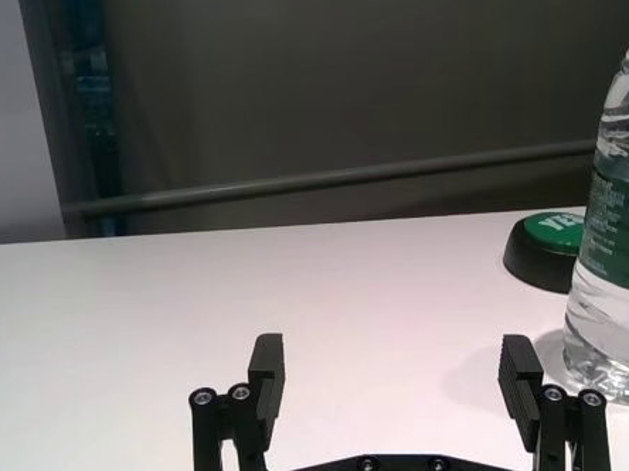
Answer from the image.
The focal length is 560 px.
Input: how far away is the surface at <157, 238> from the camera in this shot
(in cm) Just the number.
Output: 50.3
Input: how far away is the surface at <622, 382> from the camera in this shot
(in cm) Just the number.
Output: 28.6
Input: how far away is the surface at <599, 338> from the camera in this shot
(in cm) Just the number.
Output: 28.7
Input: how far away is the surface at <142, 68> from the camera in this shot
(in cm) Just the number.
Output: 82.7
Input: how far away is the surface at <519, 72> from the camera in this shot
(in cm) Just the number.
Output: 95.6
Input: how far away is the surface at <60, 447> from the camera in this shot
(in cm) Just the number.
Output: 28.4
